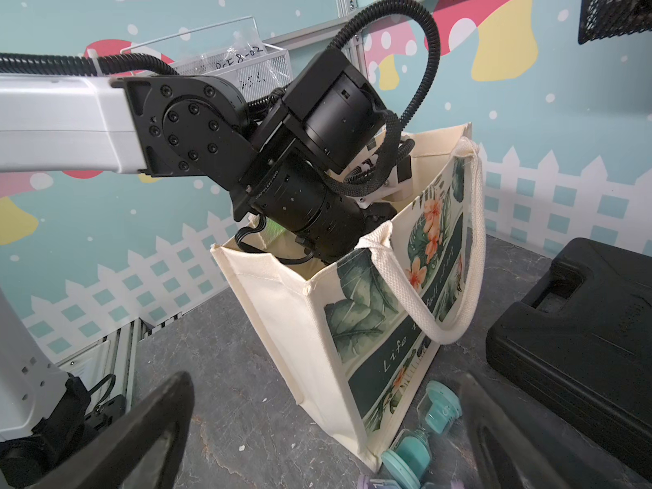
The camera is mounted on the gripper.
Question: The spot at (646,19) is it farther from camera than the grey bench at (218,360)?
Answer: no

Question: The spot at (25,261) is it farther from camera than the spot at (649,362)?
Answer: yes

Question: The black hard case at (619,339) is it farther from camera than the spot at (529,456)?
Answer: yes

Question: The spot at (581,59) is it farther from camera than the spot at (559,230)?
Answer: no

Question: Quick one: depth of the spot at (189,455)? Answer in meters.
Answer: 0.381 metres

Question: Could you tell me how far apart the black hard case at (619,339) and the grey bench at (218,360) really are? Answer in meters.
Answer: 0.554 metres

